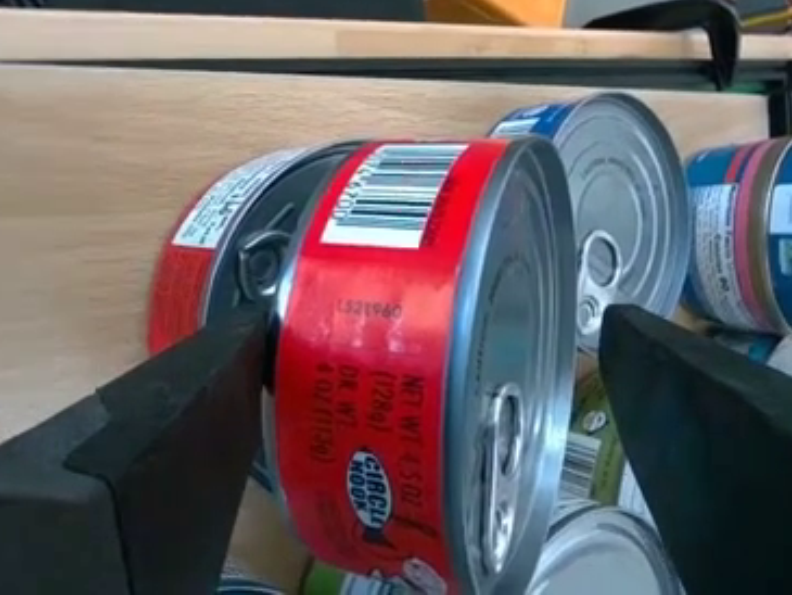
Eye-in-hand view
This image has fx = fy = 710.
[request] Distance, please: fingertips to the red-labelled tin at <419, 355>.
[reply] ~1.6cm
